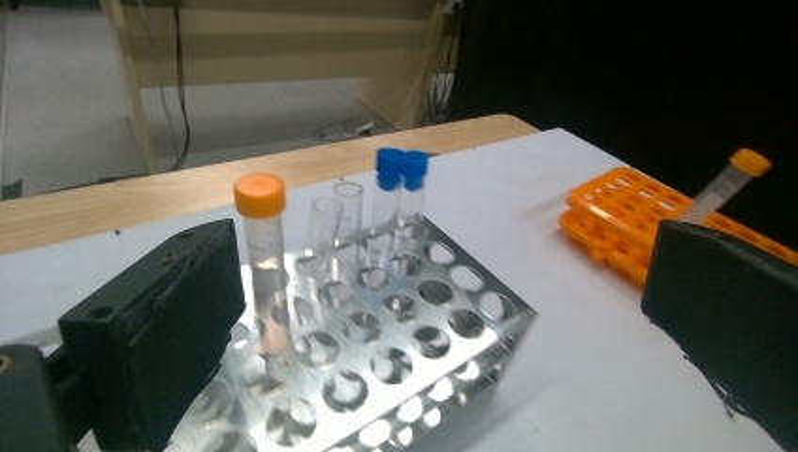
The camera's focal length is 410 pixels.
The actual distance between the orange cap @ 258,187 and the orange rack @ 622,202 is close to 0.34 meters.
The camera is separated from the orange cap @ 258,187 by 0.17 meters.
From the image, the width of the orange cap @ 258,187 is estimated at 0.02 meters.
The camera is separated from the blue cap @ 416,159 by 0.22 meters.
